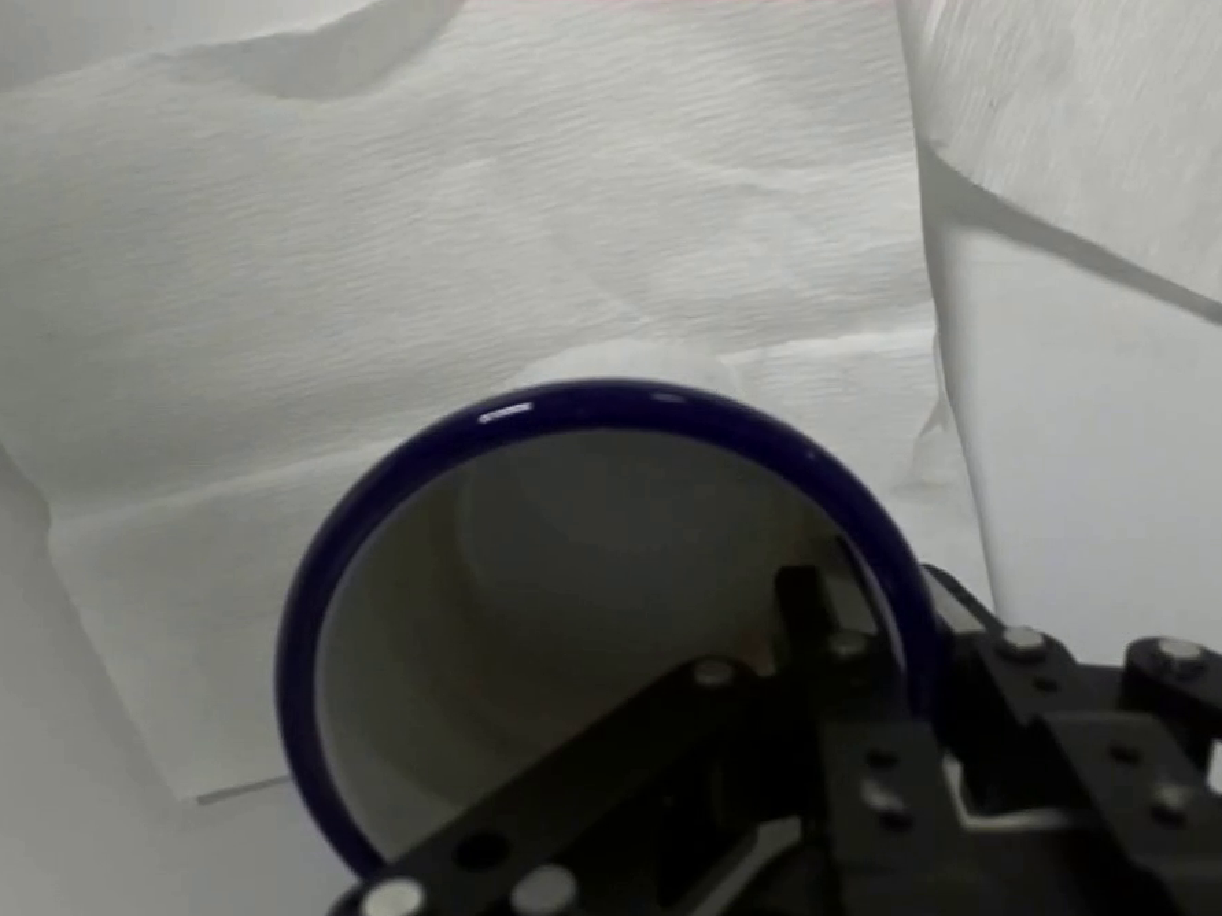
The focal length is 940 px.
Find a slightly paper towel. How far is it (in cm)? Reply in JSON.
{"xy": [270, 233], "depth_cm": 19.2}
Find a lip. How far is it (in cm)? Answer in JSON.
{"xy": [575, 405], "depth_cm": 13.1}
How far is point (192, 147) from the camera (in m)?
0.19
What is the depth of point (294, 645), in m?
0.14
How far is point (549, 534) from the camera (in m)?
0.20
